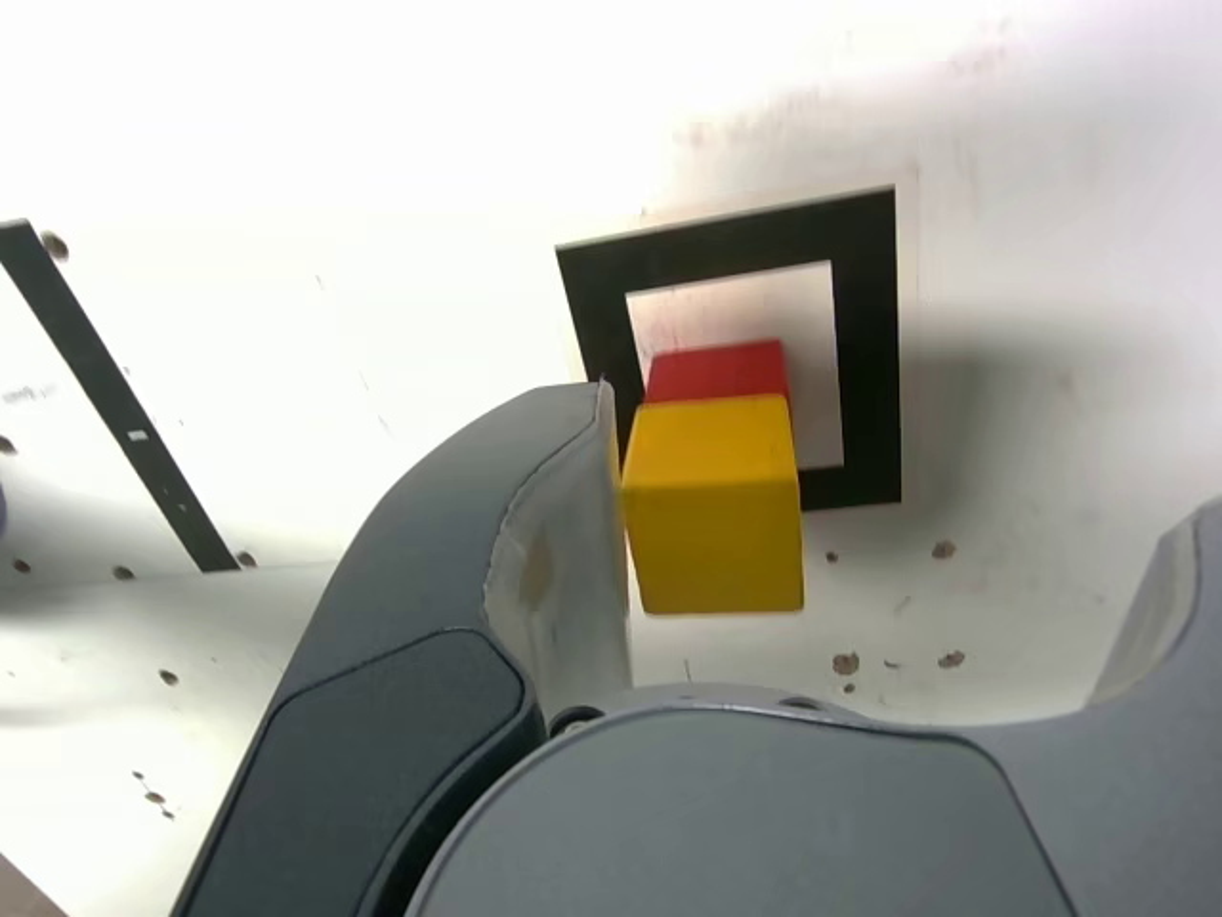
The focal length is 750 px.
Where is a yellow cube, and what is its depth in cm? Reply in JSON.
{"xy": [711, 469], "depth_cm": 17.8}
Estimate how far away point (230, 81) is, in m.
0.212
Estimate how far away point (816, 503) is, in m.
0.261
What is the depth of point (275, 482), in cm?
28.8
